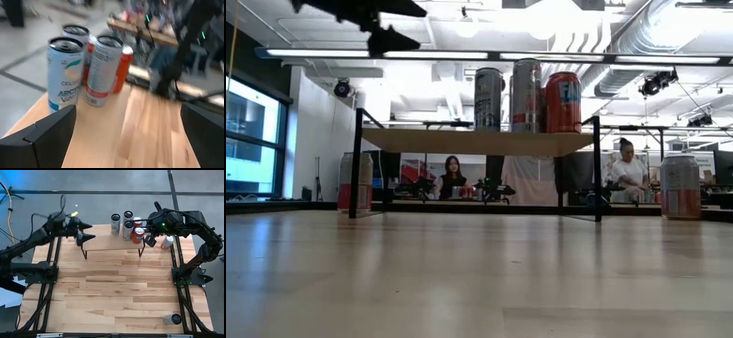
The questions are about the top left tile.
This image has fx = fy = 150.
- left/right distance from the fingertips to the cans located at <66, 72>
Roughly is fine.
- 3 in to the left
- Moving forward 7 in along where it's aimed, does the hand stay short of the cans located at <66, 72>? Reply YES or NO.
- NO
